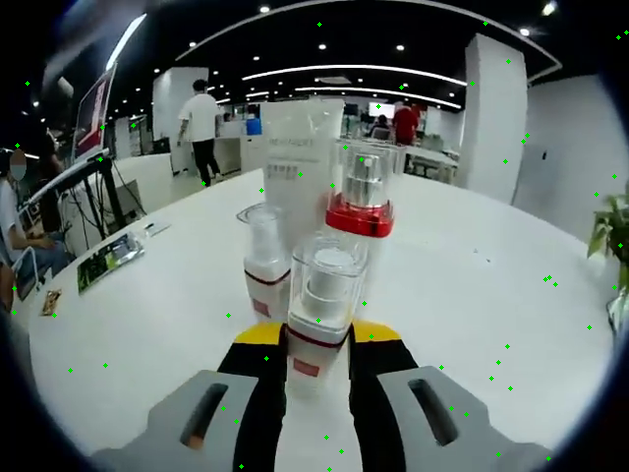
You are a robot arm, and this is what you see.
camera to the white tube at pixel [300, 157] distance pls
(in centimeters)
11.6 cm.
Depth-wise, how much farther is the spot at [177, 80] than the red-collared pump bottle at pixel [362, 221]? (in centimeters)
257.9 cm.
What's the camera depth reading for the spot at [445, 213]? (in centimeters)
44.9 cm.
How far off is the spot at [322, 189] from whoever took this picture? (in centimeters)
11.9 cm.
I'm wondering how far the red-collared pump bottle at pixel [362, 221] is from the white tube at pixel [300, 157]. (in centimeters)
5.2 cm.
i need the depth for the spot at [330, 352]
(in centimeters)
8.5 cm.
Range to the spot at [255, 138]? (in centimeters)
246.3 cm.
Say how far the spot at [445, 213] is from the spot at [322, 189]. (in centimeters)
46.0 cm.
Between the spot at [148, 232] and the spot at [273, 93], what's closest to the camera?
The spot at [148, 232].
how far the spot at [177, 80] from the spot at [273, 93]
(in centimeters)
265.7 cm.
